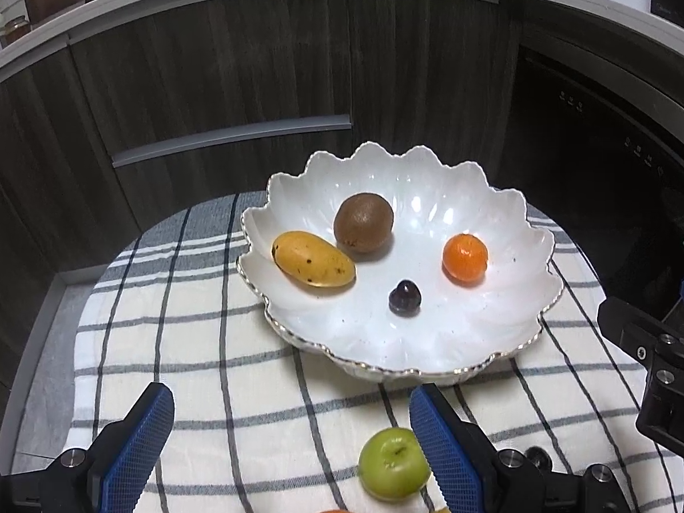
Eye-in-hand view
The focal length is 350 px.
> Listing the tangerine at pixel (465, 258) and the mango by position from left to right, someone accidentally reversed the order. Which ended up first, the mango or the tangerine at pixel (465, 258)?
The tangerine.
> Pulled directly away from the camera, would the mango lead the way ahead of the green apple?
Yes.
